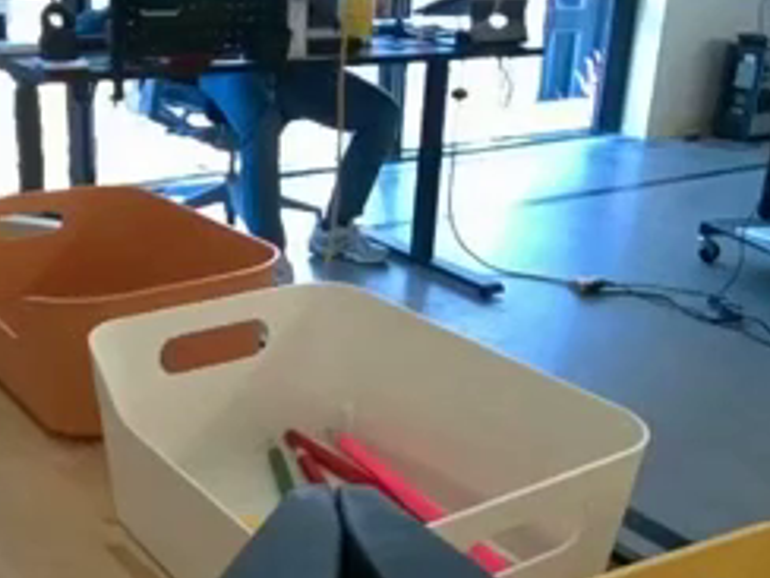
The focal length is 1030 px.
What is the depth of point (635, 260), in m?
3.537
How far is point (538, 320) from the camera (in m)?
3.038
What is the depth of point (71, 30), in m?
2.489
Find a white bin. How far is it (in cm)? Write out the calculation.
Location: (519, 446)
Endpoints: (104, 439), (644, 444)
Size in pixels = sqrt((644 - 104)^2 + (444 - 439)^2) = 540 px
Actual size: about 20.4 cm
Depth = focal length * actual size / size in pixels = 1030 * 20.4 / 540 = 38.9 cm
